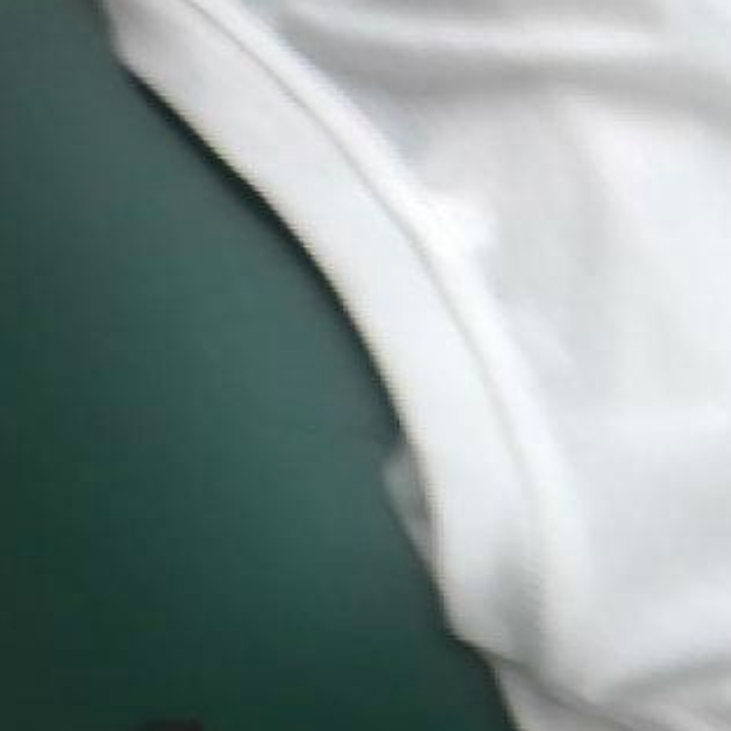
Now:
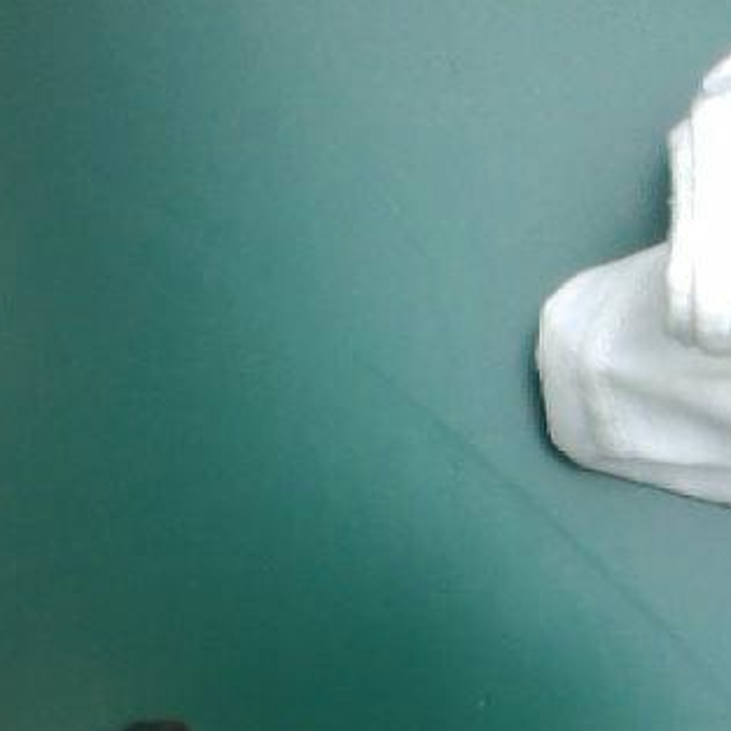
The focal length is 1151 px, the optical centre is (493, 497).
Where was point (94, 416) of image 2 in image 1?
out of view
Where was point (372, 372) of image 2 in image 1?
out of view
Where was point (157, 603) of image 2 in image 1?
out of view
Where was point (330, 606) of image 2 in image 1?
out of view
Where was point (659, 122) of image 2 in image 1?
out of view
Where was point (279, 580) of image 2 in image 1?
out of view
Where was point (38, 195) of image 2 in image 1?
out of view
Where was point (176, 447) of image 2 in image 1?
out of view
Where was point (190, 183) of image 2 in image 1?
out of view
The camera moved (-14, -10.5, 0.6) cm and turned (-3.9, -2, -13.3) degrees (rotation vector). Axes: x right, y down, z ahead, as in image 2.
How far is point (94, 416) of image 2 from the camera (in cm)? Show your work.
In image 1: out of view, so can't triangulate
Estimated depth ≈ 23.0 cm
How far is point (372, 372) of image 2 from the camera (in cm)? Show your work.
In image 1: out of view, so can't triangulate
Estimated depth ≈ 23.3 cm
